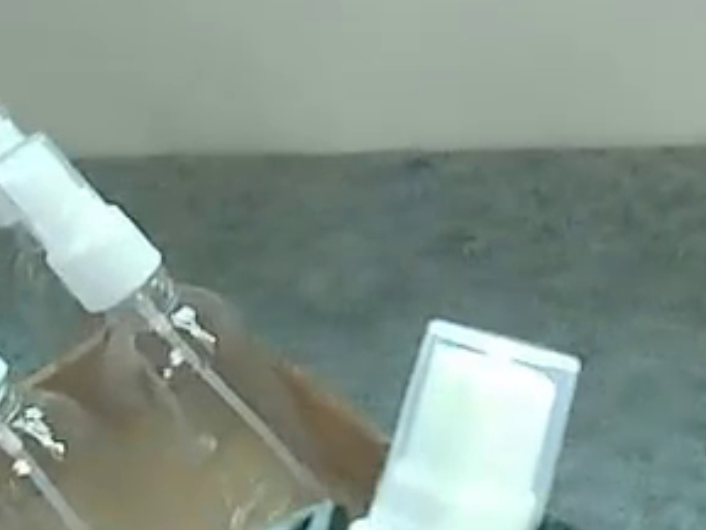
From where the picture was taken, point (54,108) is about 56.8 cm away.
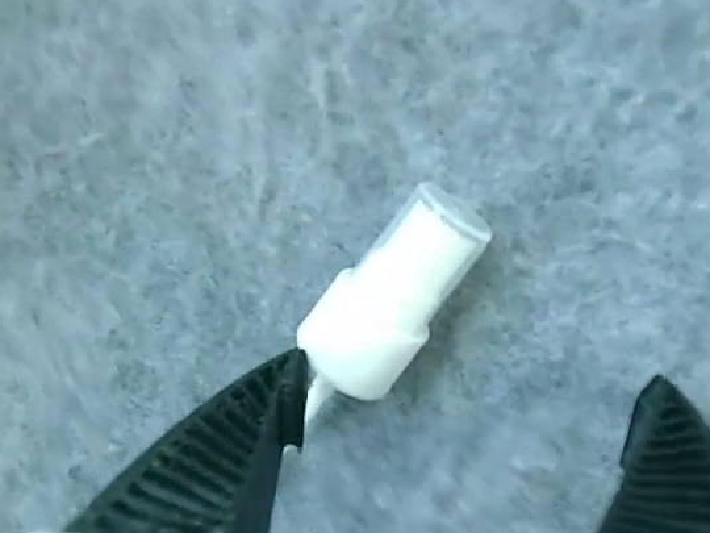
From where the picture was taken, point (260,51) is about 12.4 cm away.
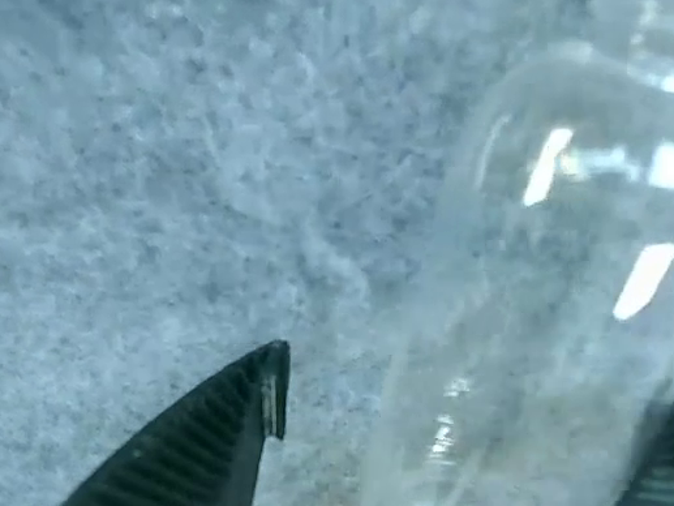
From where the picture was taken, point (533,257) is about 10.7 cm away.
